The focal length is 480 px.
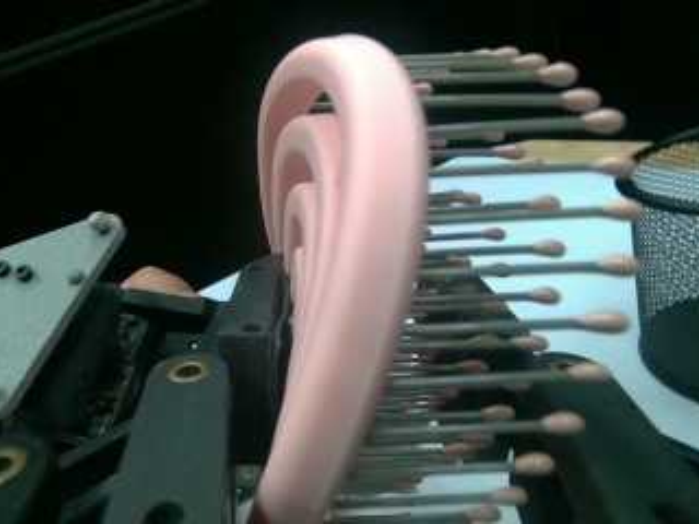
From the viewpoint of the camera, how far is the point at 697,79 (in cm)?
130.5

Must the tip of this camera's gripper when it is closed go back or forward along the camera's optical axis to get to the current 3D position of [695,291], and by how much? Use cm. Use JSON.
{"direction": "forward", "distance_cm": 8.5}

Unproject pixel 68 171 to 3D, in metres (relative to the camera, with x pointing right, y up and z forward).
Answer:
(-0.602, 0.195, 0.972)

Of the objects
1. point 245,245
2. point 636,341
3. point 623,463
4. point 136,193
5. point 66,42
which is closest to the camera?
point 623,463

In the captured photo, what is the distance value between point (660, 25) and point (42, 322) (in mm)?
1552

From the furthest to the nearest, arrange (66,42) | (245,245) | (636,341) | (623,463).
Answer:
(245,245) > (66,42) > (636,341) > (623,463)

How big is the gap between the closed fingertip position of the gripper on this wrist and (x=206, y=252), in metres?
1.112

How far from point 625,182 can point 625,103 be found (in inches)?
53.42

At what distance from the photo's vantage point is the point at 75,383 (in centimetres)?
14.7

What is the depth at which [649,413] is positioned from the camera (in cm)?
22.1

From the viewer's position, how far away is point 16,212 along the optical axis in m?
0.946

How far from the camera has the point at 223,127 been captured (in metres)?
1.103

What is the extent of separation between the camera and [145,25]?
3.157ft

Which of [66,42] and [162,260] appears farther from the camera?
[162,260]

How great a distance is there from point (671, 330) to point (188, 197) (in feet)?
3.451

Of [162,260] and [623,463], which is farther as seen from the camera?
[162,260]

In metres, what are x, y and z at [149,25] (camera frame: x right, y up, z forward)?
(-0.421, 0.501, 0.967)

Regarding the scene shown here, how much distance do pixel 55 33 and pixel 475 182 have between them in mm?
894

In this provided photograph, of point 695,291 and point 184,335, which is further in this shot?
point 695,291

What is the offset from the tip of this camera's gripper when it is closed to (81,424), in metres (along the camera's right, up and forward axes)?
(-0.088, -0.047, 0.037)

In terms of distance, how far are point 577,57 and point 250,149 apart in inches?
35.59

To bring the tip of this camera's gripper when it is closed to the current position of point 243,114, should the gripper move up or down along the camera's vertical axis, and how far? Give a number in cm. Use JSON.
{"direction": "up", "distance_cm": 35.8}

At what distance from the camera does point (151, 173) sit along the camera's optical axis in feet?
3.455

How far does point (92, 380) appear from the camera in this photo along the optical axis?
15.5cm

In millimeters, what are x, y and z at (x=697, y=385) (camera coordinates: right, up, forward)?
(151, -54, 217)

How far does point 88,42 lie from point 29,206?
1.189 ft

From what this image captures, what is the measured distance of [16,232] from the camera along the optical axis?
3.136 ft
